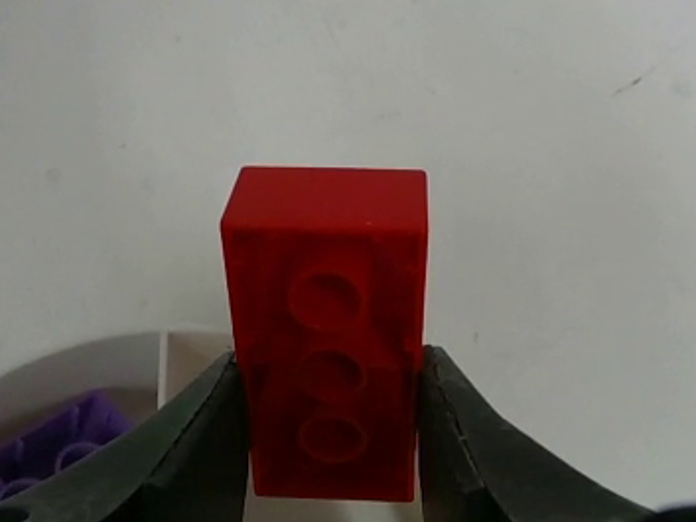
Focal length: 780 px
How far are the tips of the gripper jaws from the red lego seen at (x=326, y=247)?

It measures 3.6 cm.

